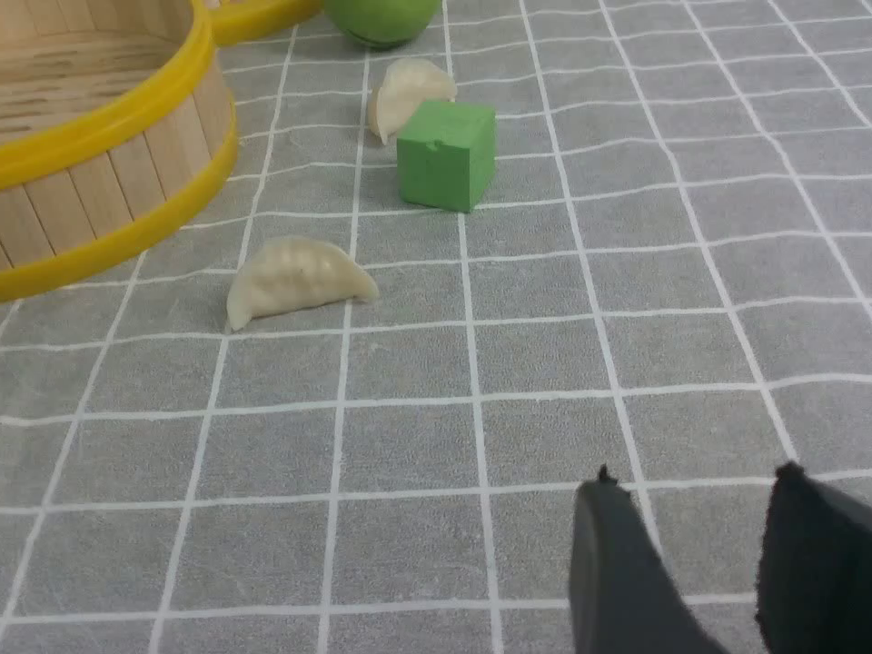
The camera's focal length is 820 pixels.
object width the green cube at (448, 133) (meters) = 0.044
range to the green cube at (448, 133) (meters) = 0.356
